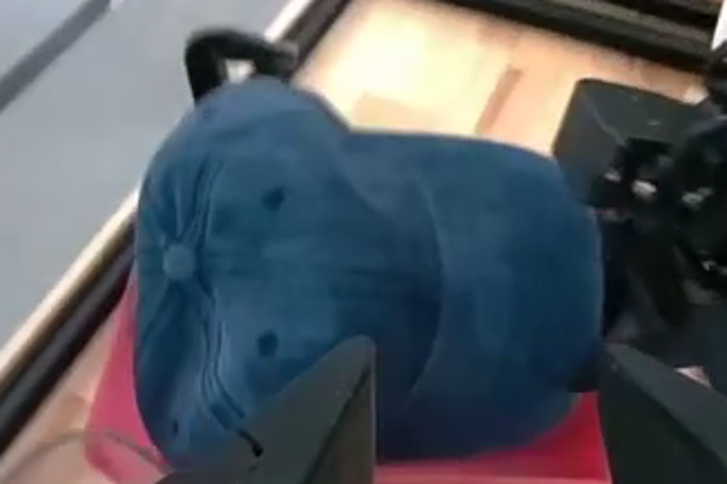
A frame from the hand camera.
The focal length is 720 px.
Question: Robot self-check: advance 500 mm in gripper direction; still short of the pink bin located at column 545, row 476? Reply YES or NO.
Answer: NO

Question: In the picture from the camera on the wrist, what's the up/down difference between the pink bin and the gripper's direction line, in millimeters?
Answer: Down by 172 mm

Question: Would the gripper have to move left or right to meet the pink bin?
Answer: Right

